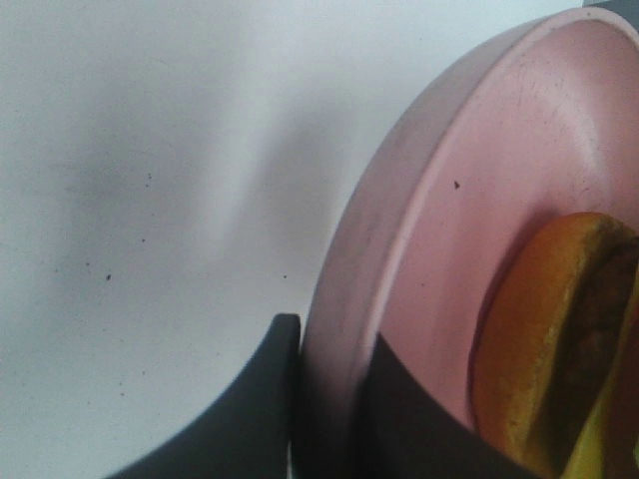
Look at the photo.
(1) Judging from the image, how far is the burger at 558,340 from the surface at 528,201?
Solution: distance from the burger at 558,340 to the surface at 528,201 is roughly 44 mm
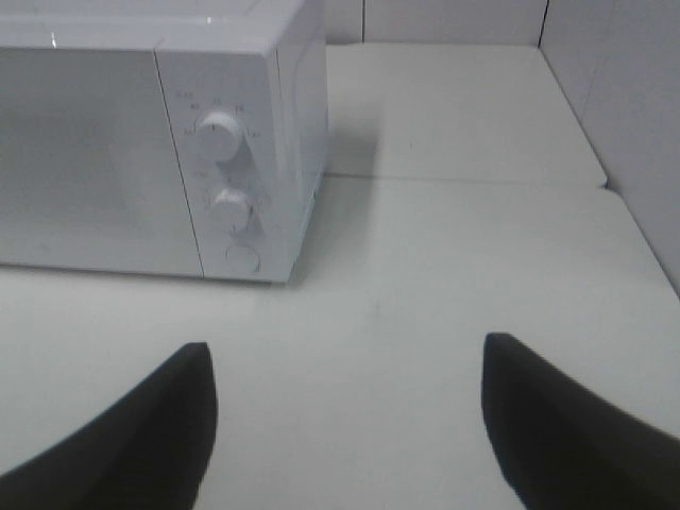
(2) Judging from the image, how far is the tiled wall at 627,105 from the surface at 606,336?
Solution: distance from the tiled wall at 627,105 to the surface at 606,336 is roughly 333 mm
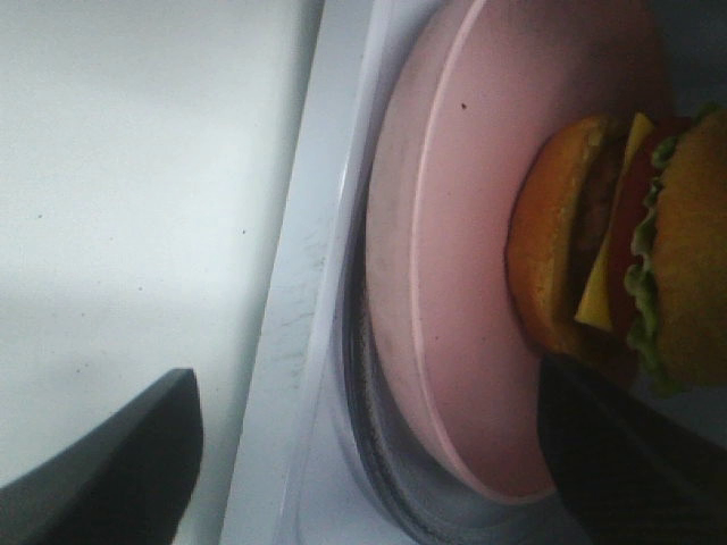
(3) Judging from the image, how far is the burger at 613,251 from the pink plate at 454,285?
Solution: distance from the burger at 613,251 to the pink plate at 454,285 is roughly 56 mm
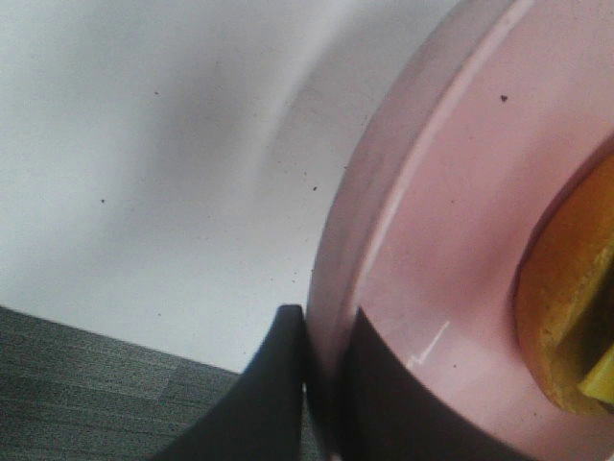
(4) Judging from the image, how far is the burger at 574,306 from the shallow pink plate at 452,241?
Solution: distance from the burger at 574,306 to the shallow pink plate at 452,241 is roughly 40 mm
